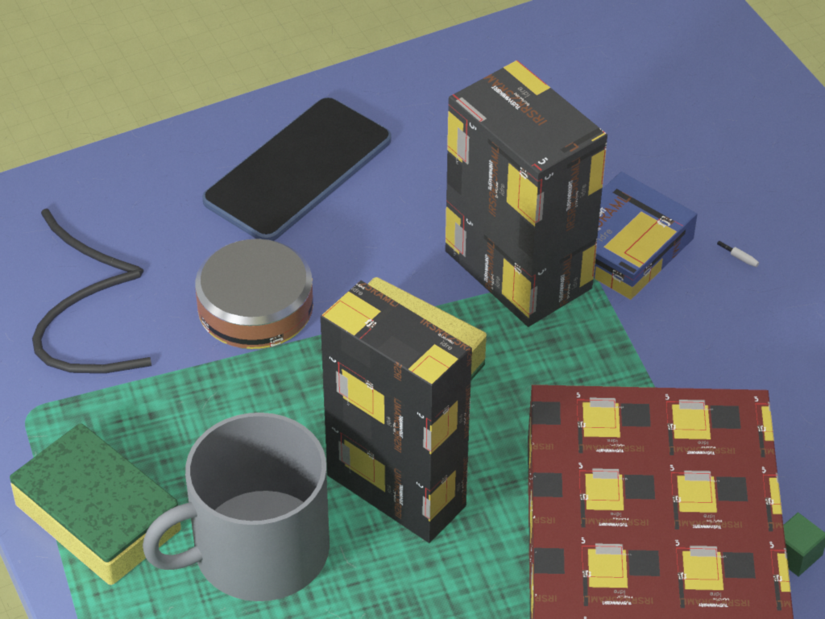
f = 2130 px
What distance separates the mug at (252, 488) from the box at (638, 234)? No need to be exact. Just about 0.4m.
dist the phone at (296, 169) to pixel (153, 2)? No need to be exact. 1.4m or so.
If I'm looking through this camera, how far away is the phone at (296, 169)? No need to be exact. I'd say 1.7m.
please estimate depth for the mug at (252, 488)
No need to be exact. Depth: 1.5m.
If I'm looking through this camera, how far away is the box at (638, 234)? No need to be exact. Close to 1.6m.
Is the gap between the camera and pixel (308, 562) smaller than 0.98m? No.
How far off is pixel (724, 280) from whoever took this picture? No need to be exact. 1.6m.
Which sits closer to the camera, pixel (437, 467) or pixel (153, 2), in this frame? Pixel (437, 467), by the look of it.
